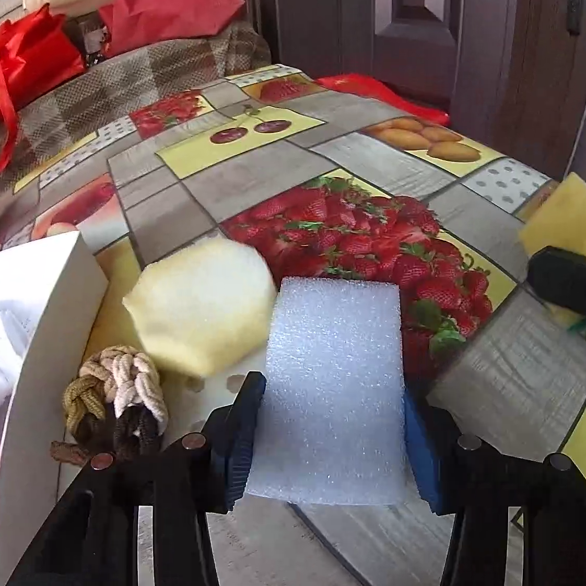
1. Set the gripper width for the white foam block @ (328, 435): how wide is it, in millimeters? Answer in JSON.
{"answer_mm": 47}
